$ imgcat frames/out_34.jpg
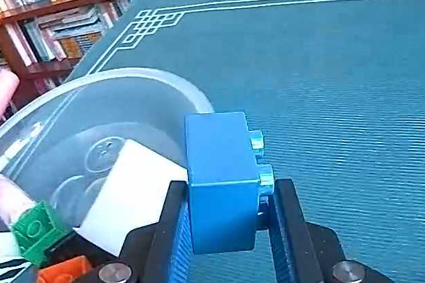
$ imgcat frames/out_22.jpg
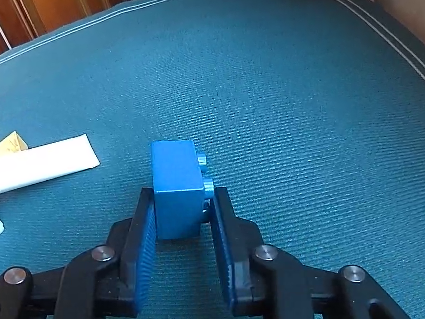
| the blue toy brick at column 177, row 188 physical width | 1.9 centimetres |
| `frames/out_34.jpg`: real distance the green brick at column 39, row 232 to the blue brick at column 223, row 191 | 18.4 centimetres |
